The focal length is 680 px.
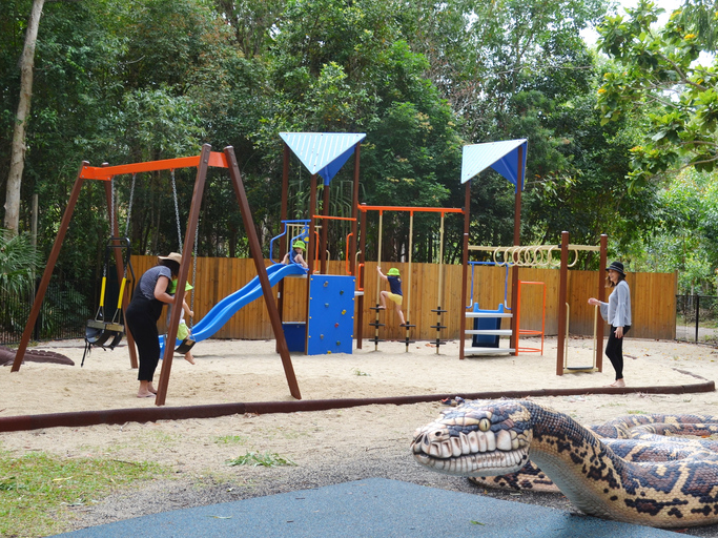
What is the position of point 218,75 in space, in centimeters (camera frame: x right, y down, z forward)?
(-410, -564, 1983)

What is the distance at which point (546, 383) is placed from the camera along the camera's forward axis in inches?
398

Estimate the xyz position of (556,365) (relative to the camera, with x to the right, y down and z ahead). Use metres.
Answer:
(3.54, 1.72, 12.08)

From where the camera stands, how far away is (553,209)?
23.4 m

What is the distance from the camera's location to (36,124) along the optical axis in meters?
15.7

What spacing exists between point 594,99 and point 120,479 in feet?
72.1

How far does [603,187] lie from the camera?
2307 cm

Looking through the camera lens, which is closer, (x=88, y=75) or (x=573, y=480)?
(x=573, y=480)

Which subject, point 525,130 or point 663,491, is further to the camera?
point 525,130

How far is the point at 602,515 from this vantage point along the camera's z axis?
3.44 m

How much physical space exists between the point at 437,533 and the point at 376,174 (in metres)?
17.6

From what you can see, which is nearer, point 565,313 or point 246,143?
point 565,313

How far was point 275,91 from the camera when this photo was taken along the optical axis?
66.3 ft

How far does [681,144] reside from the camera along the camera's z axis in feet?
43.3

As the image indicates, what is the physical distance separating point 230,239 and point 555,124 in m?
11.7

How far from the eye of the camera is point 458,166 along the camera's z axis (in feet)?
69.9

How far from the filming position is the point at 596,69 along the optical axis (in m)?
23.8

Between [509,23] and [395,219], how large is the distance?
822 centimetres

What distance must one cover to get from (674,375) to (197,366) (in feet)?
25.9

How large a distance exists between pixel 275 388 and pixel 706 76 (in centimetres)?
1005

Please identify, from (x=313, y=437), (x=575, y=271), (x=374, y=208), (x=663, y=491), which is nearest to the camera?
(x=663, y=491)

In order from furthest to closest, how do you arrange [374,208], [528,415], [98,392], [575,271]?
[575,271], [374,208], [98,392], [528,415]

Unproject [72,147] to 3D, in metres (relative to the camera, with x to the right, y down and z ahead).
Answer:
(-6.79, -2.87, 16.19)
